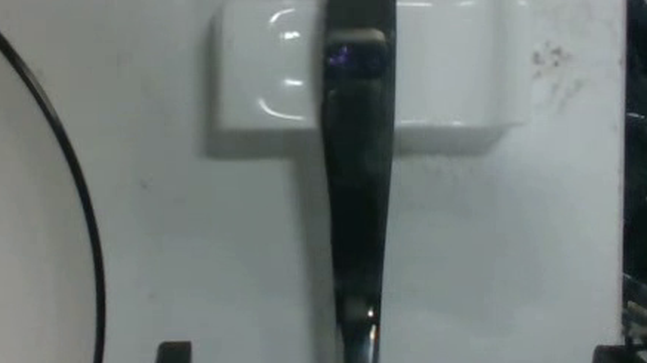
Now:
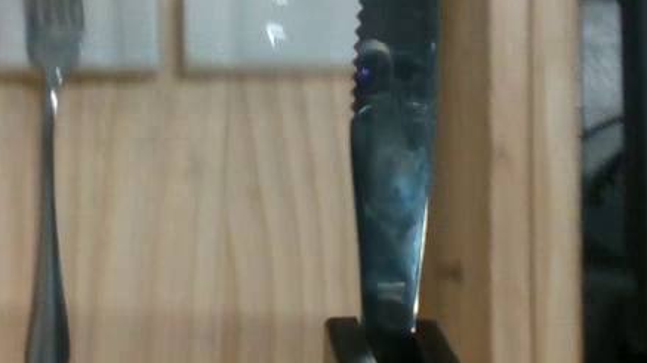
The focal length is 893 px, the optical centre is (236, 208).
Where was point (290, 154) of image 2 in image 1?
out of view
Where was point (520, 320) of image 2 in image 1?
out of view
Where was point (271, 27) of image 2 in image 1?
out of view
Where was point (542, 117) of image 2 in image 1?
out of view
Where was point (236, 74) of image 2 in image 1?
out of view
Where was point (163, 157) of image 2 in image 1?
out of view
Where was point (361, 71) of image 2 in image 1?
moved
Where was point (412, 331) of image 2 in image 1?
on the gripper
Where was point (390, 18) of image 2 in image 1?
moved
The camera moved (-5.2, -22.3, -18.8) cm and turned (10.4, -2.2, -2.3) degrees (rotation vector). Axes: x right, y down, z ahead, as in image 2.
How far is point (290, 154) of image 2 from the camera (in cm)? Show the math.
Match in image 1: out of view, so can't triangulate
Depth ≈ 43.3 cm
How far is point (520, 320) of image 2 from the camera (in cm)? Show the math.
Match in image 1: out of view, so can't triangulate
Depth ≈ 33.0 cm
